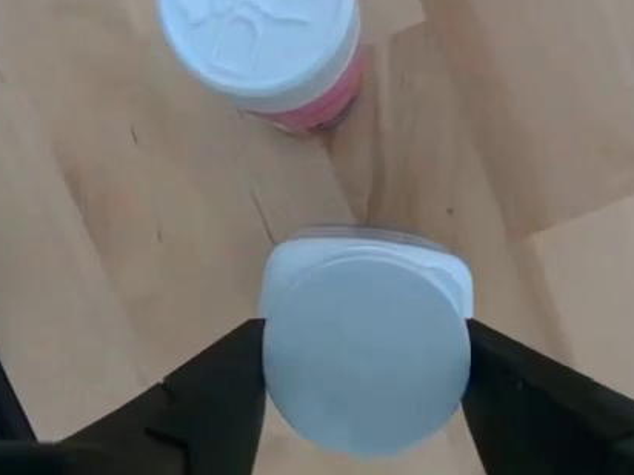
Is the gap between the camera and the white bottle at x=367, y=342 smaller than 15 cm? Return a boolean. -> true
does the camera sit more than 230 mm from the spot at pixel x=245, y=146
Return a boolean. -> false
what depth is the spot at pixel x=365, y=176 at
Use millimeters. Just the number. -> 172
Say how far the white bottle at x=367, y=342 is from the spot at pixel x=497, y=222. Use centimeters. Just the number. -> 9.7
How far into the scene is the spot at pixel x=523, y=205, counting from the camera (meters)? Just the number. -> 0.167
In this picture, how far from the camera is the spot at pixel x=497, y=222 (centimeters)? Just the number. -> 16.9
